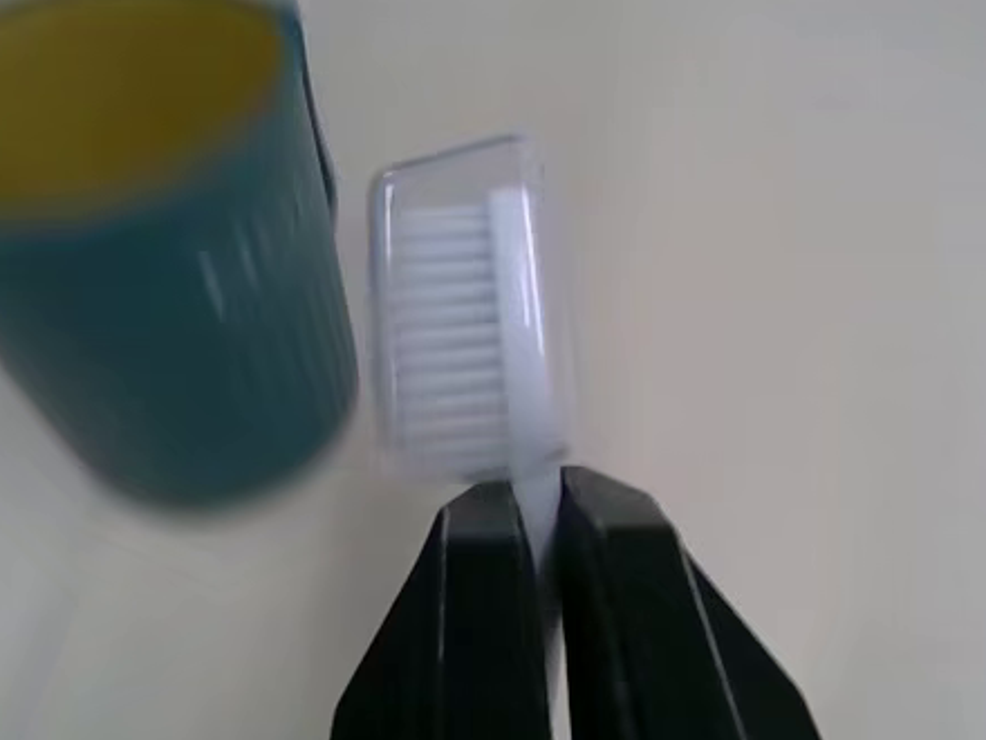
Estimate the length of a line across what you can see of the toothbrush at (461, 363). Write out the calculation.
Physical size ≈ 2.0 cm
Edges: (377, 373), (550, 353)
Size in pixels = √((550 − 377)² + (373 − 353)²) = 174 px
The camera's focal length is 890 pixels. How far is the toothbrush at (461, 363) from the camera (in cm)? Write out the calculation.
Distance from the camera = focal length × physical size ÷ size in pixels = 890 × 2.0 ÷ 174 = 10.2 cm
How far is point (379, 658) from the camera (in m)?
0.07
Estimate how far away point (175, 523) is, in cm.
20.9
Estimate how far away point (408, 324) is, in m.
0.10
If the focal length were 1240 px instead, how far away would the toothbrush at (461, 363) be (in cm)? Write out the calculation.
Distance from the camera = focal length × physical size ÷ size in pixels = 1240 × 2.0 ÷ 174 = 14.3 cm
